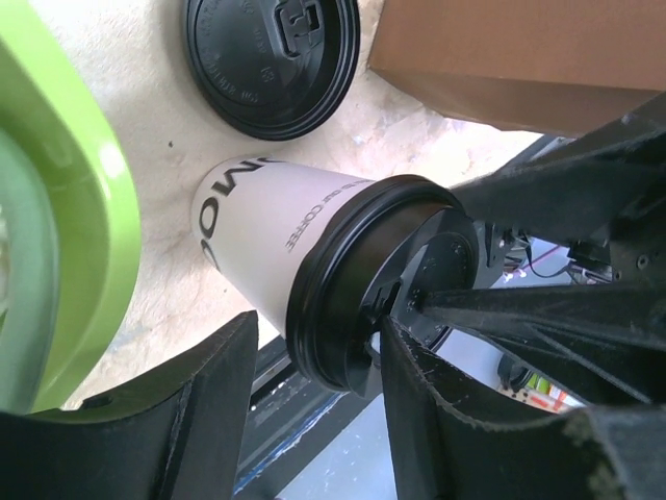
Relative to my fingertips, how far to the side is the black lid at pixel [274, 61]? left by 0.024 m
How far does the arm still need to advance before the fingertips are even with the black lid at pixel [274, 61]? 0.125 m
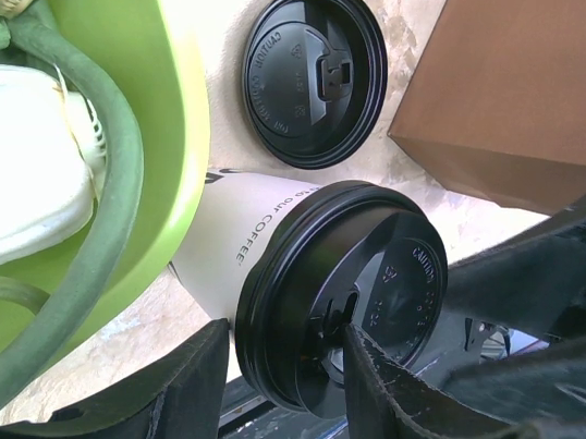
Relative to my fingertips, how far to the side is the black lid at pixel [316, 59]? right by 0.014 m
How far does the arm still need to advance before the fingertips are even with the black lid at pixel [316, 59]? 0.157 m
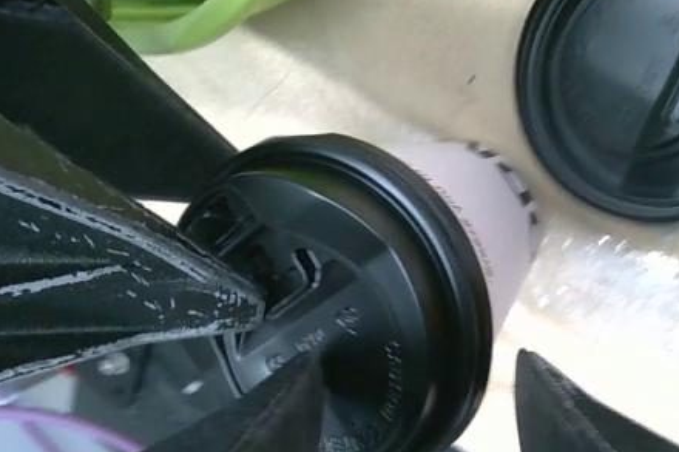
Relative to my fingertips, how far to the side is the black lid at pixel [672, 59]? right by 0.080 m
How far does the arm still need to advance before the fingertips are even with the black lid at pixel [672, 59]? 0.100 m
